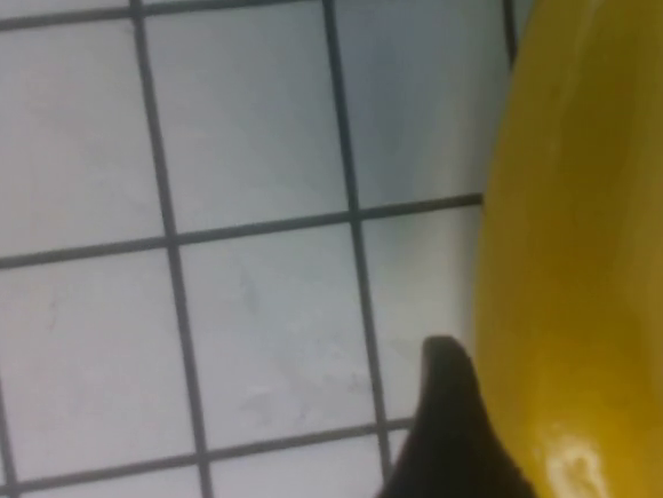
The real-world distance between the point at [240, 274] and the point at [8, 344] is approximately 0.05 meters.
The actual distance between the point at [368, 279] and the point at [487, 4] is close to 0.07 meters.
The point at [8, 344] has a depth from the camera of 0.15 meters.
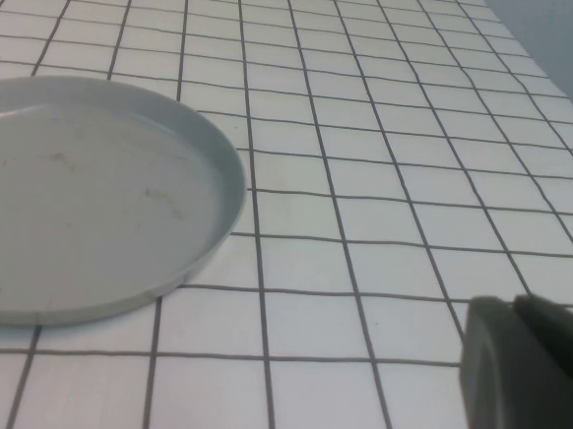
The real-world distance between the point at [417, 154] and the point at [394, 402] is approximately 0.20 meters.
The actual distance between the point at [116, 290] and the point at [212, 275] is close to 0.05 meters.
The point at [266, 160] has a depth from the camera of 0.38 meters.
